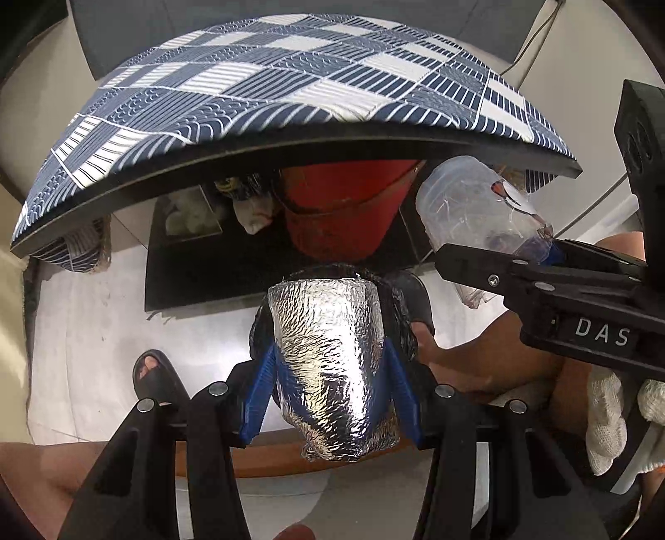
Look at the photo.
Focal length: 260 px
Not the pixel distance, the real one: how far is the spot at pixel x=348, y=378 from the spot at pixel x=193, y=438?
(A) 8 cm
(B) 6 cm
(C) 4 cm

B

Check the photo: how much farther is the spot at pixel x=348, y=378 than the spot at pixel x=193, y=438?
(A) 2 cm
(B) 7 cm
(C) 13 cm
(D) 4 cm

D

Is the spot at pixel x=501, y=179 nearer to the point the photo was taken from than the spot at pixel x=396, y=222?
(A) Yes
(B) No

A

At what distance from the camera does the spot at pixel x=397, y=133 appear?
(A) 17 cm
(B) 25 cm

A

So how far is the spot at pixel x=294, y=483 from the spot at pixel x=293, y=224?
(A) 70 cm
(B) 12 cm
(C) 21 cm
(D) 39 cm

D

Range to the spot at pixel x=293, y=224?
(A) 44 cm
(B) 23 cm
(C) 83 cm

A

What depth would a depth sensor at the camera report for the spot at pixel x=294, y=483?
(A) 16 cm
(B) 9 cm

A

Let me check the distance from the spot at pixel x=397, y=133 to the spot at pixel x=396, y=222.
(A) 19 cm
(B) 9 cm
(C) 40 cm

C

